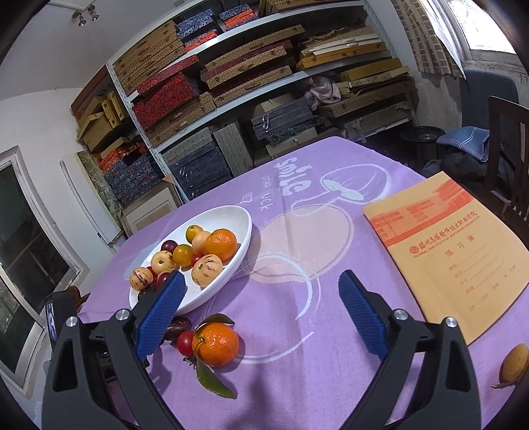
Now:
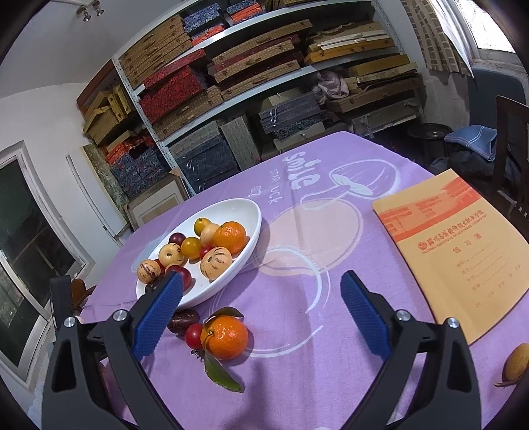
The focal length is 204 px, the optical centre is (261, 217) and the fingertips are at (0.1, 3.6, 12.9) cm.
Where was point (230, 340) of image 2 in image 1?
[221, 347]
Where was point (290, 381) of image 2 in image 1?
[281, 386]
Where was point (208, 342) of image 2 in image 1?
[199, 349]
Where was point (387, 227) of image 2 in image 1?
[378, 231]
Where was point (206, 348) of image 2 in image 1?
[197, 355]
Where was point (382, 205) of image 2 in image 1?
[373, 210]
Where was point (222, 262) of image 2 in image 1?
[213, 270]
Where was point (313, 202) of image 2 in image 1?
[303, 209]
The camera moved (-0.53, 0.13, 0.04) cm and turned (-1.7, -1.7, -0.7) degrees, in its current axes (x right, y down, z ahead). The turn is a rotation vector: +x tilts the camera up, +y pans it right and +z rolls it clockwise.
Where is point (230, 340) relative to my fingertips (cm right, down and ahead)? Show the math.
In image 1: (221, 347)
Lens distortion: too large to triangulate
Depth: about 15.5 cm
Right of the camera: about -2.7 cm
Down from the camera: about 10.8 cm
From the fingertips = (right, down, depth) - fingertips = (-2.7, 10.8, 15.5) - (0.1, 3.6, 12.9) = (-2.8, 7.2, 2.6) cm
If I closed now, would that point be between the fingertips? no
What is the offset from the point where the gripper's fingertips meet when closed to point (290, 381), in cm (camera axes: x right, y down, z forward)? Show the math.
In image 1: (281, 386)
Lens distortion: too large to triangulate
Depth: about 12.6 cm
Right of the camera: about 2.4 cm
Down from the camera: about 13.5 cm
From the fingertips = (right, down, depth) - fingertips = (2.4, 13.5, 12.6) - (0.1, 3.6, 12.9) = (2.3, 9.9, -0.3) cm
If I closed now, would that point be between the fingertips? no
